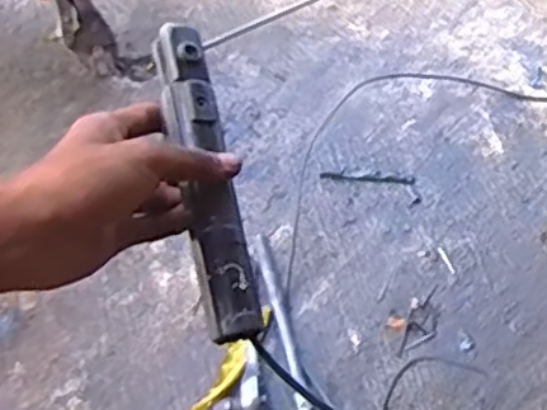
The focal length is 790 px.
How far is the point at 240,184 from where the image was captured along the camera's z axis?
3.194 feet

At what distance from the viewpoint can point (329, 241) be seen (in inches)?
35.78

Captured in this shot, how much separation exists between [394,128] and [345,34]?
20.0 centimetres

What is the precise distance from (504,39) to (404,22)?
15.0 centimetres

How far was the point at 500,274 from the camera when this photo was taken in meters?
0.857

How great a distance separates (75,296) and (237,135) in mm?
274

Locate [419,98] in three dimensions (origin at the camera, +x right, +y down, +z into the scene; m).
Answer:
(0.194, -0.142, 1.022)

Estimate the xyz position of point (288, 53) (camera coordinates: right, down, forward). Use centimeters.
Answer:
(2.6, -21.0, 110.1)

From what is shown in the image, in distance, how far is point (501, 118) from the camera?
38.91 inches

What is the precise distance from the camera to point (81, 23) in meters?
1.058

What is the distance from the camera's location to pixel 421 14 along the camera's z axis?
3.728ft

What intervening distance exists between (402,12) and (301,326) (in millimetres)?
538

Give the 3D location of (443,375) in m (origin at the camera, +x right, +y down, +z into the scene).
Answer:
(0.175, 0.174, 0.790)

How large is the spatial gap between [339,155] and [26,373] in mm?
413

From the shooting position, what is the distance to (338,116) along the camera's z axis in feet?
3.308

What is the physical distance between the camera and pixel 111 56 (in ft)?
3.735

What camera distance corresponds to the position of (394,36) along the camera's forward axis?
111.1 centimetres

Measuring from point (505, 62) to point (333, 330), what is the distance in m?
0.466
